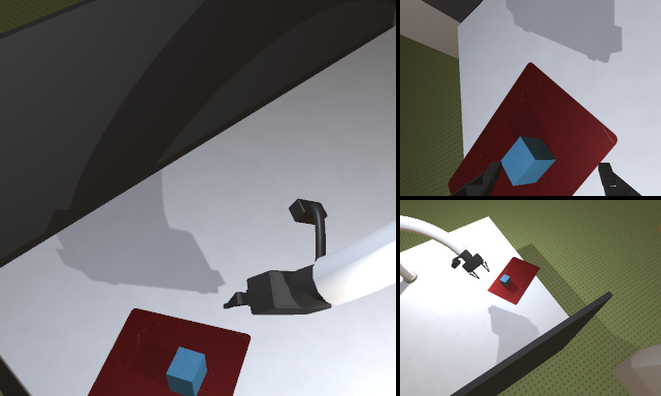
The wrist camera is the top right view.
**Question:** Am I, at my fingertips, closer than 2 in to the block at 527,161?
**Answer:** no

